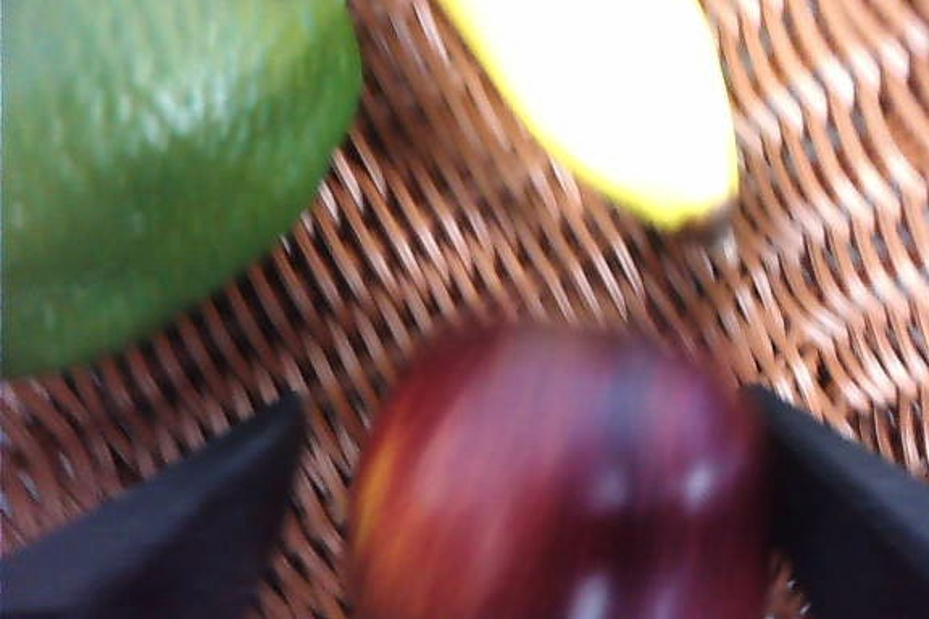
- With x set to the dull green fruit near (152, 136)'s center column, would img[:, :x] contain the glossy dark maroon-purple plum near (555, 482)'s center?
- No.
- If a box is put right beside the dull green fruit near (152, 136) on its right-hand side in the picture, is it horizontally closer to the glossy dark maroon-purple plum near (555, 482) than the dull green fruit near (152, 136) is?
- Yes.
- If the photo is trimmed a little at a time from the top, which of the glossy dark maroon-purple plum near (555, 482) or the dull green fruit near (152, 136) gets cut off first?
- The dull green fruit.
